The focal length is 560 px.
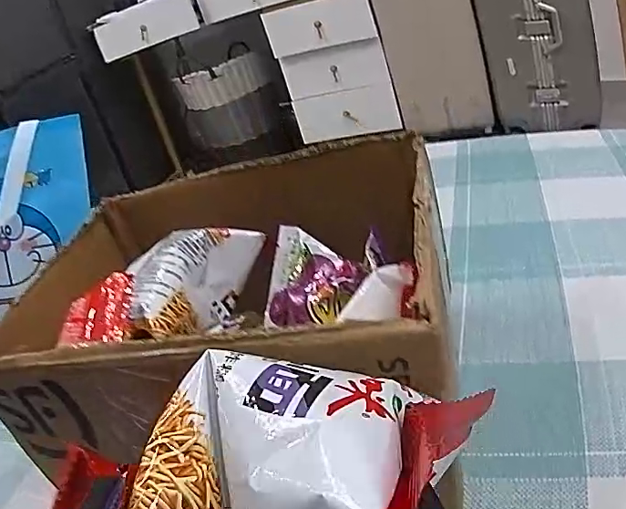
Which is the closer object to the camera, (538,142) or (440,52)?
(538,142)

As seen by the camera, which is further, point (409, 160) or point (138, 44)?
point (138, 44)

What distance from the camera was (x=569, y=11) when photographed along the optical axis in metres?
1.600

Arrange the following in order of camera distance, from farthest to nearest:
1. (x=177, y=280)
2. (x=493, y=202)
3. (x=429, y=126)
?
(x=429, y=126) > (x=493, y=202) > (x=177, y=280)

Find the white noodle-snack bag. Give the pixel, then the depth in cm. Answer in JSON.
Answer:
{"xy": [281, 476], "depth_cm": 9.5}

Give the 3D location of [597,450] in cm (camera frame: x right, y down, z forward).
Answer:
(13.8, 8.6, 23.0)

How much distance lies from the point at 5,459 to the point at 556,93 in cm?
191.1

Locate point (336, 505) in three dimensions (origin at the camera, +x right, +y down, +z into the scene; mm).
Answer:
(5, 43, 90)

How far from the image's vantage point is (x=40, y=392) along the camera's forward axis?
21.9 centimetres

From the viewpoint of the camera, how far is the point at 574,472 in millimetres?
223

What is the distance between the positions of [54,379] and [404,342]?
144mm

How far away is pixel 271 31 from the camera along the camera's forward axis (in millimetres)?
1948

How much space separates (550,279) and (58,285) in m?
0.313

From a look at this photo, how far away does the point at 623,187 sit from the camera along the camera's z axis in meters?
0.442

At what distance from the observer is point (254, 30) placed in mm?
2238

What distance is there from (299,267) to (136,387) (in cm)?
13.8

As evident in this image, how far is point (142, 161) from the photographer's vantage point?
2.468m

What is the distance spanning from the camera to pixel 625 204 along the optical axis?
0.417 m
